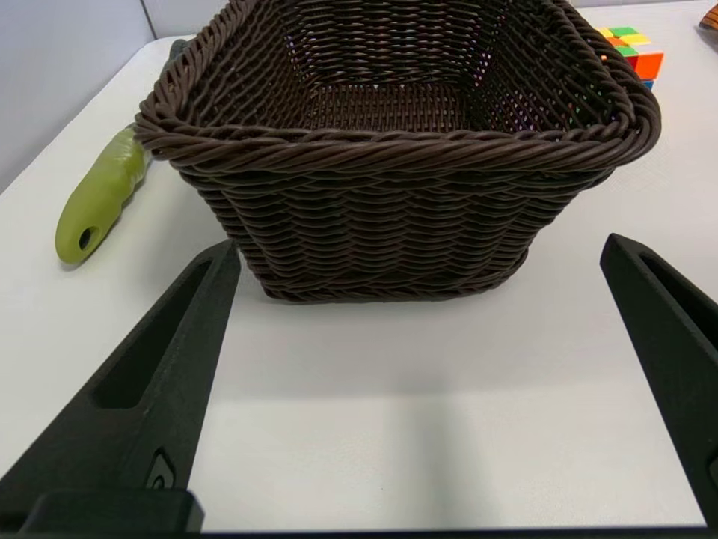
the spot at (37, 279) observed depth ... 12 inches
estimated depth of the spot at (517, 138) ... 6 inches
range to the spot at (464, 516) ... 7 inches
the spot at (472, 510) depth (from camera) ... 7 inches
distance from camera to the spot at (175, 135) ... 7 inches
